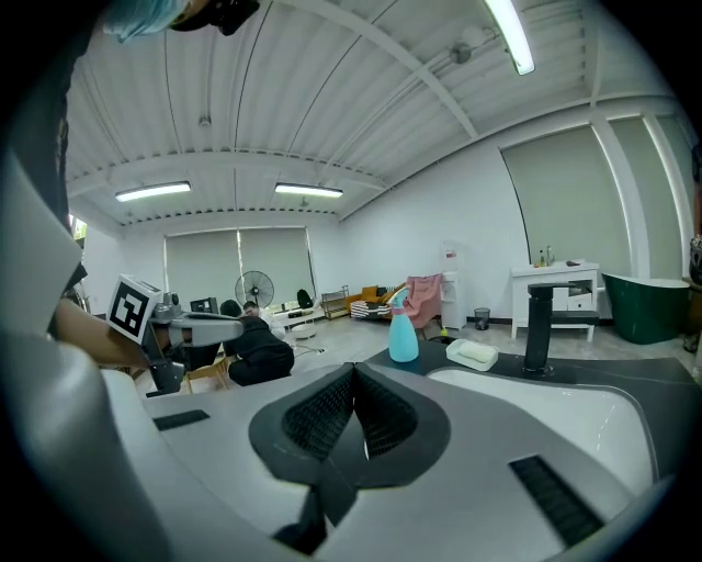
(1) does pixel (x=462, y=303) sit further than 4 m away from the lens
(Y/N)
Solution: N.
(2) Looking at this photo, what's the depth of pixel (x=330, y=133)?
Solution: 1.76 m.
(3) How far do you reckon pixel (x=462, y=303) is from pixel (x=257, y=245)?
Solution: 4.43 m.
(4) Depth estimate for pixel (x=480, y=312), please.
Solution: 2.02 m.
